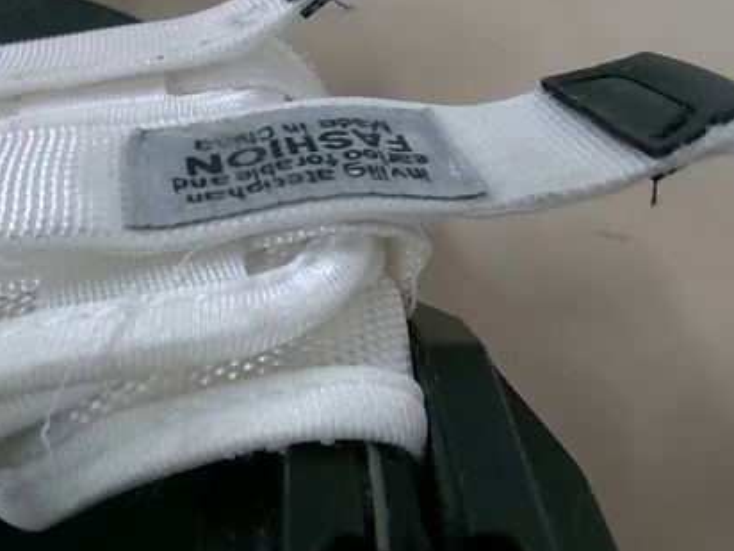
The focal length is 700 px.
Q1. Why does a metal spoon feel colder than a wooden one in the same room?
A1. Metal conducts heat away from your hand faster than wood does.

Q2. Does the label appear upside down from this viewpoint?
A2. Yes, the printed words on it are upside down.

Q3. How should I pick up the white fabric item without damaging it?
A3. Grip the thick folded fabric gently and avoid tugging on the loose threads.

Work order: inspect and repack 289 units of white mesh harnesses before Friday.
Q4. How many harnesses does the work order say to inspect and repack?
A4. The work order calls for 289 units.

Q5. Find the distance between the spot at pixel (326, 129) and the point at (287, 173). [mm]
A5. 9 mm

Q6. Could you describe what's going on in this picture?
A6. A bundle of white woven fabric with mesh sections and rounded edging fills the left side, with dark, angular gripper parts below it. A white band with a grey printed label runs across the bundle toward a black plastic piece on the right. The background is a plain, blurry beige surface.

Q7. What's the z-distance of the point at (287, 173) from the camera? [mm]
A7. 69 mm

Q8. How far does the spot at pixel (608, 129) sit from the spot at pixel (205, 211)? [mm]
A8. 46 mm

